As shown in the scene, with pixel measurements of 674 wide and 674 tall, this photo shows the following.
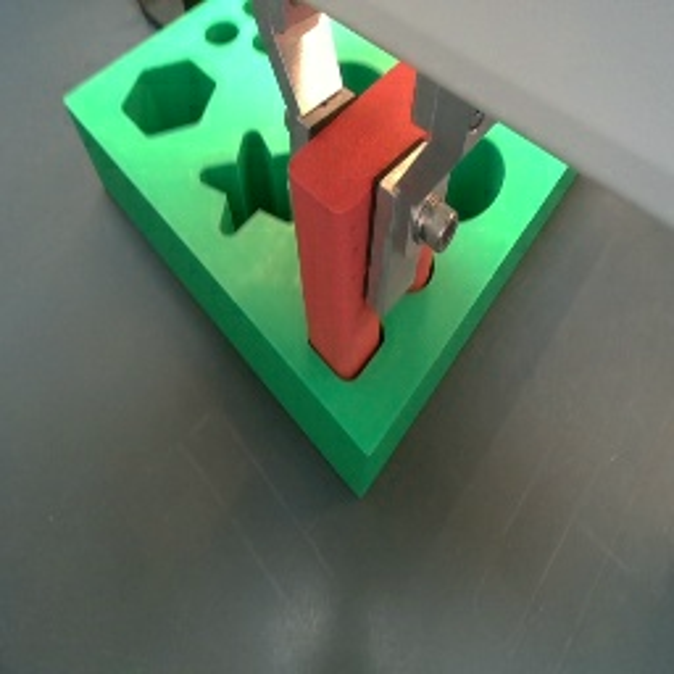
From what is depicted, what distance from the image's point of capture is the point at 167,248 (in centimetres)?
22.6

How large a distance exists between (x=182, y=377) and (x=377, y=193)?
147mm

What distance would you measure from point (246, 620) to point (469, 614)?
0.097 meters

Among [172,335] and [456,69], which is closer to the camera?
[456,69]

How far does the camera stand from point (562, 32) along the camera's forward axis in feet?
0.194

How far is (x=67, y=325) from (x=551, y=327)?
276mm

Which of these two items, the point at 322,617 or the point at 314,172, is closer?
the point at 314,172

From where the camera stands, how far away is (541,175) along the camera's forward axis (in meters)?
0.210

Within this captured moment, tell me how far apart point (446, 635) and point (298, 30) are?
181 mm

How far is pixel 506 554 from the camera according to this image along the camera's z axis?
0.187m

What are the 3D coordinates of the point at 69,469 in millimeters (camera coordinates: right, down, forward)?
(-128, 48, 201)

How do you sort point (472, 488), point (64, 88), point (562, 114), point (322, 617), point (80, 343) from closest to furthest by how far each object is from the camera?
1. point (562, 114)
2. point (322, 617)
3. point (472, 488)
4. point (80, 343)
5. point (64, 88)

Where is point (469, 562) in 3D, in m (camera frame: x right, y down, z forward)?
(0.064, 0.076, 0.186)

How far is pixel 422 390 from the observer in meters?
0.185

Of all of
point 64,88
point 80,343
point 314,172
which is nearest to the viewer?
point 314,172

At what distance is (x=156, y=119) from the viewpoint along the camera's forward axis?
262 millimetres

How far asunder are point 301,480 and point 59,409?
0.130m

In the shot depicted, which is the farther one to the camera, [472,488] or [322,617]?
[472,488]

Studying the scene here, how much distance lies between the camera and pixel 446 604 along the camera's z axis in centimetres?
17.9

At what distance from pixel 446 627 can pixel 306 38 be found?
178 millimetres

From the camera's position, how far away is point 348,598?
7.09 inches

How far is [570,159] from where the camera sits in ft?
0.215

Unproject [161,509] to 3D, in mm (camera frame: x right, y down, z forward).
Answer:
(-79, 60, 194)
